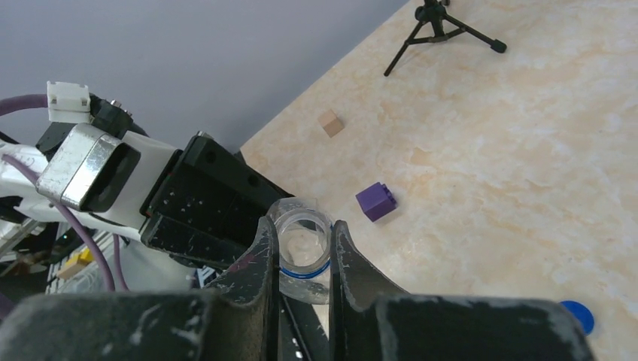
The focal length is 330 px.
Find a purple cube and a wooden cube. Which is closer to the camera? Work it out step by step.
Purple cube: at (378, 202), depth ~ 42.5 cm
Wooden cube: at (331, 123), depth ~ 56.0 cm
Comparison: 42.5 < 56.0
Closer to the camera: purple cube
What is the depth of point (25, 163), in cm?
34.7
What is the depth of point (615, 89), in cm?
37.5
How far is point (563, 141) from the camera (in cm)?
37.6
